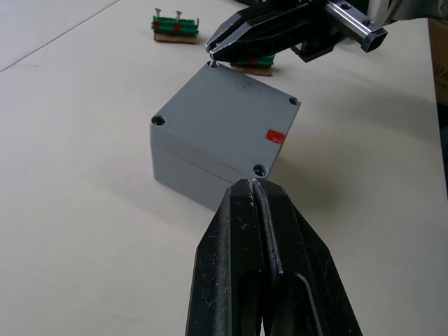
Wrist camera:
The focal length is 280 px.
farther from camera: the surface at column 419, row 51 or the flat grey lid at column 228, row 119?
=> The surface at column 419, row 51
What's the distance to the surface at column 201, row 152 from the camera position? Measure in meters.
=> 0.151 m
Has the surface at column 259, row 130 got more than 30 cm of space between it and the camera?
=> No
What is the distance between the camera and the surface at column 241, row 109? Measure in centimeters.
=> 17.0 cm
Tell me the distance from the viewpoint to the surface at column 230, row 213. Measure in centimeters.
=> 7.1 cm
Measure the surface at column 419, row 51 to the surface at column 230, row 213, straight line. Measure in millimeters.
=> 460 mm
